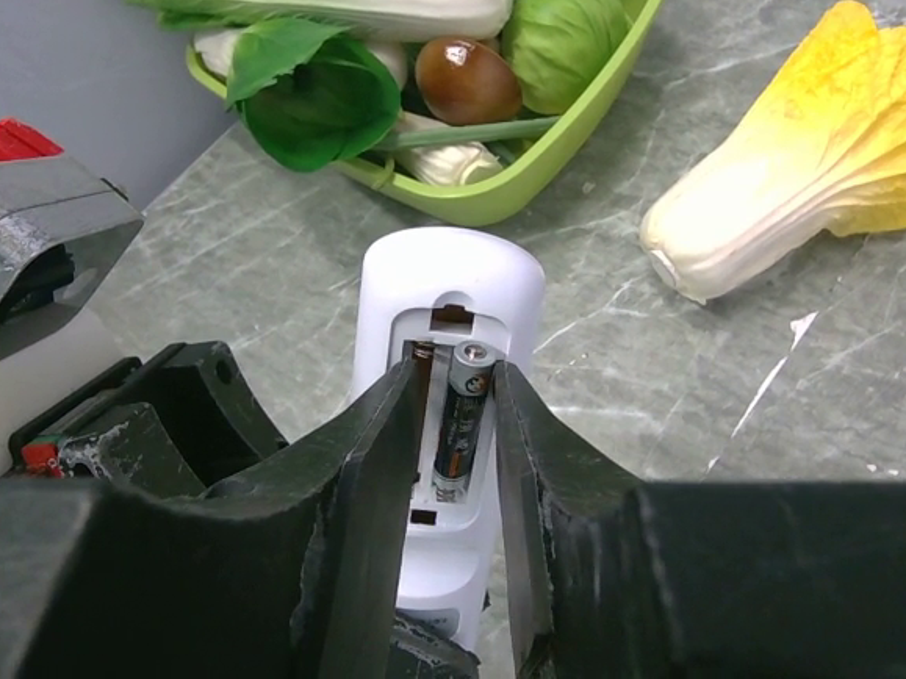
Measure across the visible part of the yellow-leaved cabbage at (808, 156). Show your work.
Physical size ~ 11.6 cm
Edges: (753, 107), (892, 231)
Size in pixels = sqrt((892 - 753)**2 + (231 - 107)**2) = 186 px
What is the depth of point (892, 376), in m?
0.363
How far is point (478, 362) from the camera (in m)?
0.143
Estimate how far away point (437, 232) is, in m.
0.147
